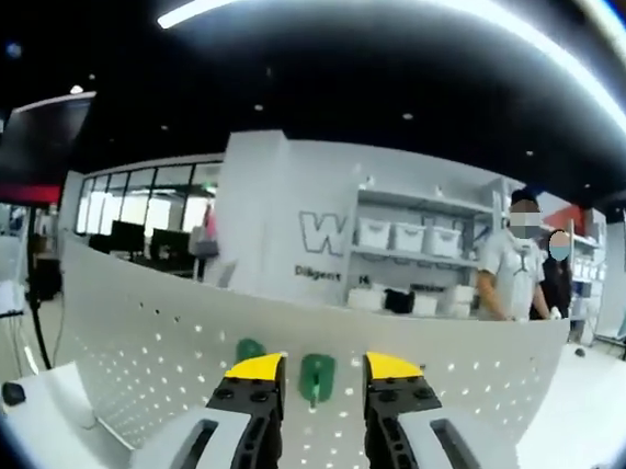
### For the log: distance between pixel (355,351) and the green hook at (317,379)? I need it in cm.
It comes to 3.8 cm.

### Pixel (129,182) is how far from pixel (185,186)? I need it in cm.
Around 179.6 cm.

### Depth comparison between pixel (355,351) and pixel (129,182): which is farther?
Pixel (129,182), it's more distant.

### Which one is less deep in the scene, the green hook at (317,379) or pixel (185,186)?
The green hook at (317,379) is nearer the lens.

